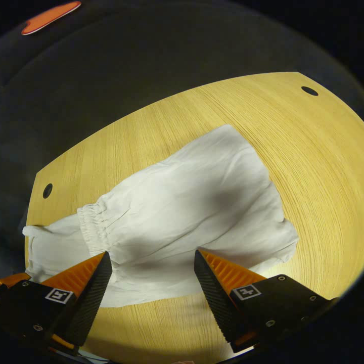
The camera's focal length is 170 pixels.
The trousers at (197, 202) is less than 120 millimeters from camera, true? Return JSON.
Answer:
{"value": false}
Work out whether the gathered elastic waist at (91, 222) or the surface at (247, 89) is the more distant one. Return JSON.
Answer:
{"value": "surface at (247, 89)"}
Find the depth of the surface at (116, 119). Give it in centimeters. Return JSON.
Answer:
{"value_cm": 40.7}
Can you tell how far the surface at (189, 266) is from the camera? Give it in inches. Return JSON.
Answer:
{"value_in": 6.7}
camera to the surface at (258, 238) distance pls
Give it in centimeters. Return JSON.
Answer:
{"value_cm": 16.0}
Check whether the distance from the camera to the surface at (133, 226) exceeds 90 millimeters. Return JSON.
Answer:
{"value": true}
